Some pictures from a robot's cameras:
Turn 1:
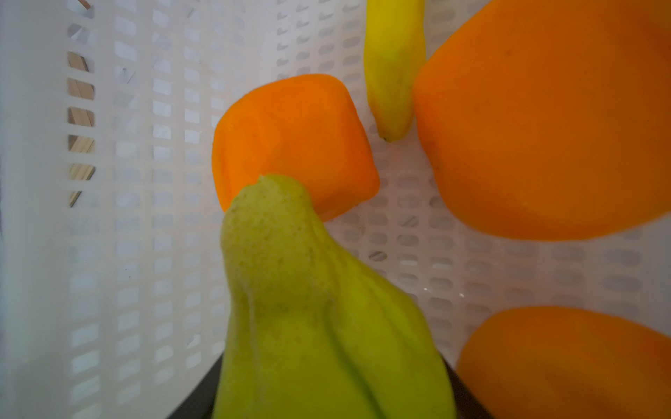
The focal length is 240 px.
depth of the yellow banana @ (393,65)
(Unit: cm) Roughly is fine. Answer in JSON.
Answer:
{"result_cm": 10}
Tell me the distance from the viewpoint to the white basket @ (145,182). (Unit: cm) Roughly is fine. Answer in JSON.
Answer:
{"result_cm": 11}
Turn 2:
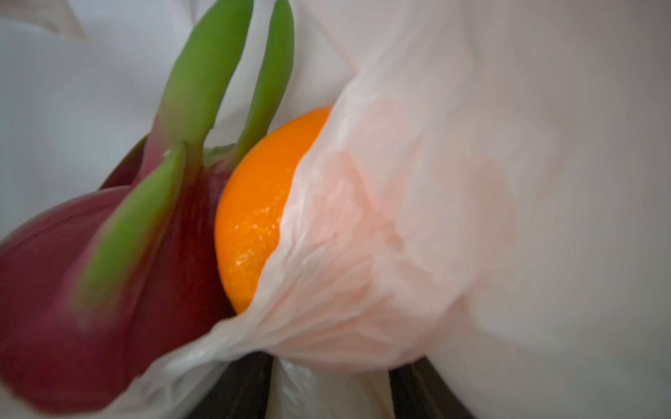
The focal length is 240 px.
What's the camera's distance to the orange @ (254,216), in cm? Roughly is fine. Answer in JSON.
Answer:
{"result_cm": 7}
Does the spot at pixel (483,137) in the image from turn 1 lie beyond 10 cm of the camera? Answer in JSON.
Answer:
{"result": false}
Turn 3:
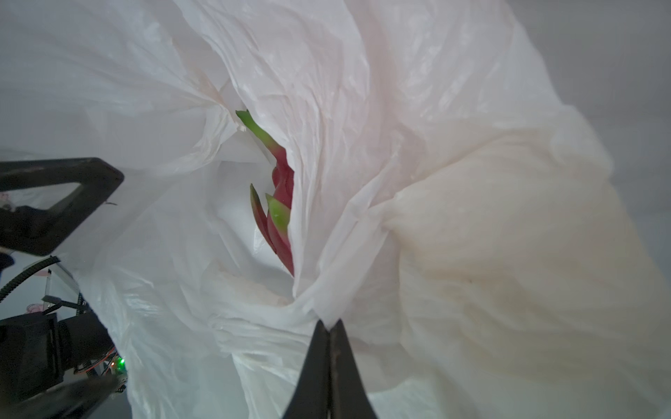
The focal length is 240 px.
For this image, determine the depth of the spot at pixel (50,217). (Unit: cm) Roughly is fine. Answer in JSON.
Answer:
{"result_cm": 12}
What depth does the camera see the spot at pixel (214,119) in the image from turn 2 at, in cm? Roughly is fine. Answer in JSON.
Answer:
{"result_cm": 8}
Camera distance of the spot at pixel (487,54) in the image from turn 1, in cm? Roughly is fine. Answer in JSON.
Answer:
{"result_cm": 6}
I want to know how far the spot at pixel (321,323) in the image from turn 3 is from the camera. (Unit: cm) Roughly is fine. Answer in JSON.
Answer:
{"result_cm": 9}
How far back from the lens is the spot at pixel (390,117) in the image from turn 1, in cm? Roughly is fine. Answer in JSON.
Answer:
{"result_cm": 11}
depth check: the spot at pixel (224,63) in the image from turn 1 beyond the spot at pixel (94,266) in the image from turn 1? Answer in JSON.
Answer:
{"result": true}
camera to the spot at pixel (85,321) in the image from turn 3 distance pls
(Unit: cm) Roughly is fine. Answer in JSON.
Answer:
{"result_cm": 33}
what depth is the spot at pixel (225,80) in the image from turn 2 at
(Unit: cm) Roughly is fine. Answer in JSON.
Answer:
{"result_cm": 8}
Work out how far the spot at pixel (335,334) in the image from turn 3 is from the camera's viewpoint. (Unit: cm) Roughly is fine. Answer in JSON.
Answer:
{"result_cm": 8}
